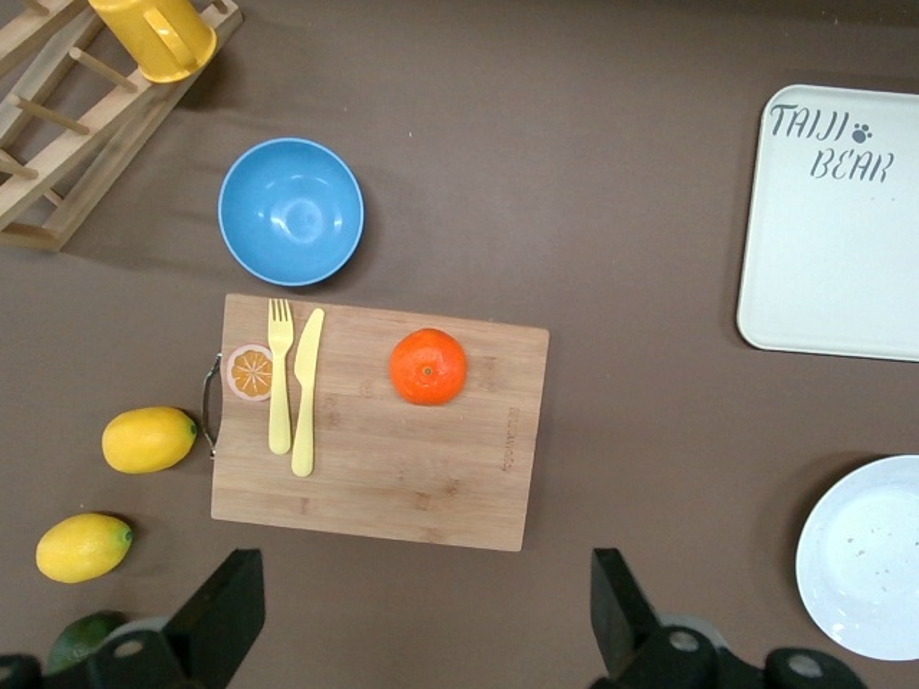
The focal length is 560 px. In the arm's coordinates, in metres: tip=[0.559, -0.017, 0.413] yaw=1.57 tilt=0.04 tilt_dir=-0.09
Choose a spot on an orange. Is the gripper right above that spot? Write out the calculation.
Orange: pixel (428, 359)
Going straight down, the gripper lands at: (454, 368)
Error right in the picture ≈ -0.023 m
Error up in the picture ≈ 0.010 m
Picture right, in the arm's axes = (cos(yaw), sin(yaw)) = (cos(1.57), sin(1.57)) = (0.001, 1.000)
Picture up, in the arm's axes = (-sin(yaw), cos(yaw)) = (-1.000, 0.001)
Move = error right * picture right + error up * picture up = -0.023 * (0.001, 1.000) + 0.010 * (-1.000, 0.001) = (-0.010, -0.023) m
Target = tip + move = (0.559, -0.017) + (-0.010, -0.023) = (0.549, -0.040) m
Length of the move = sqrt((-0.010)^2 + (-0.023)^2) = 0.025 m
Lined up (within 0.02 m)? 0.025 >= 0.02, so no
